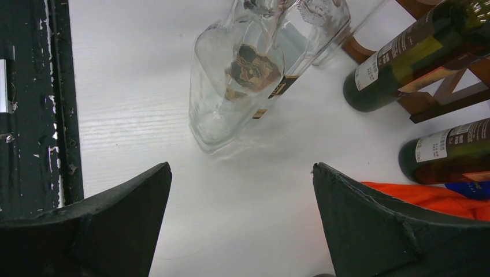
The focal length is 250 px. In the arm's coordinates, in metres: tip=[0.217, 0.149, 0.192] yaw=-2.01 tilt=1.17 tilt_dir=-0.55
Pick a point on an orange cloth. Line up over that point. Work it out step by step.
Orange cloth: at (434, 198)
Going straight down, the gripper lands at: (207, 189)
Gap right in the picture ≈ 0.332 m
Gap up in the picture ≈ -0.010 m
Picture right, in the arm's axes = (cos(yaw), sin(yaw)) = (cos(-2.01), sin(-2.01)) = (-0.425, -0.905)
Picture up, in the arm's axes = (-sin(yaw), cos(yaw)) = (0.905, -0.425)
Move = gap right × picture right + gap up × picture up = 0.332 × (-0.425, -0.905) + (-0.010) × (0.905, -0.425) = (-0.150, -0.296) m
Target = tip + move = (0.217, 0.149) + (-0.150, -0.296) = (0.067, -0.147) m
Distance to move = √((-0.150)² + (-0.296)²) = 0.332 m
Lined up to begin with (within 0.02 m)? 0.332 ≥ 0.02, so no
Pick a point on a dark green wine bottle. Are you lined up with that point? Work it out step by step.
Dark green wine bottle: at (443, 43)
Going straight down, the gripper lands at: (207, 189)
Gap right in the picture ≈ 0.218 m
Gap up in the picture ≈ 0.140 m
Picture right, in the arm's axes = (cos(yaw), sin(yaw)) = (cos(-2.01), sin(-2.01)) = (-0.425, -0.905)
Picture up, in the arm's axes = (-sin(yaw), cos(yaw)) = (0.905, -0.425)
Move = gap right × picture right + gap up × picture up = 0.218 × (-0.425, -0.905) + 0.140 × (0.905, -0.425) = (0.034, -0.257) m
Target = tip + move = (0.217, 0.149) + (0.034, -0.257) = (0.251, -0.108) m
Distance to move = √(0.034² + (-0.257)²) = 0.259 m
Lined up (within 0.02 m)? 0.259 ≥ 0.02, so no
